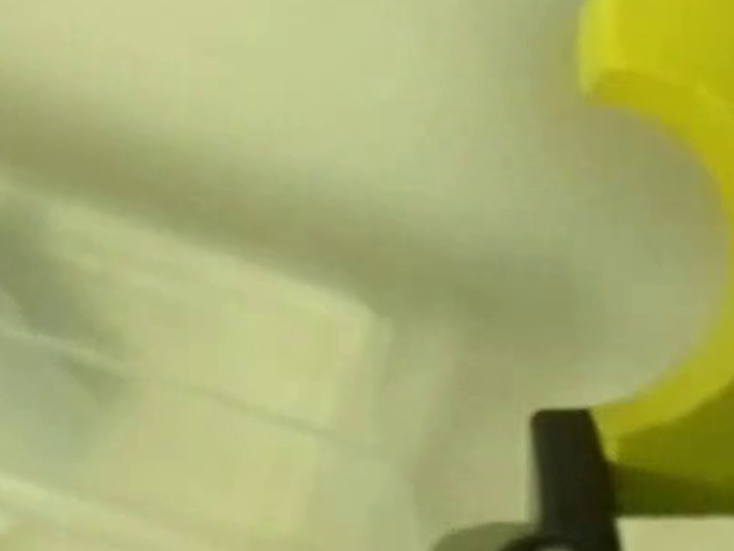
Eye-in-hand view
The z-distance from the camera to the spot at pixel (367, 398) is 12.0 inches.
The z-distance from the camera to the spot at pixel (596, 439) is 6.0 inches.
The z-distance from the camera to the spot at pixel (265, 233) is 11.3 inches.
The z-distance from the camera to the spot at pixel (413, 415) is 12.0 inches.
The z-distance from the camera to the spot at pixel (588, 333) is 11.4 inches.
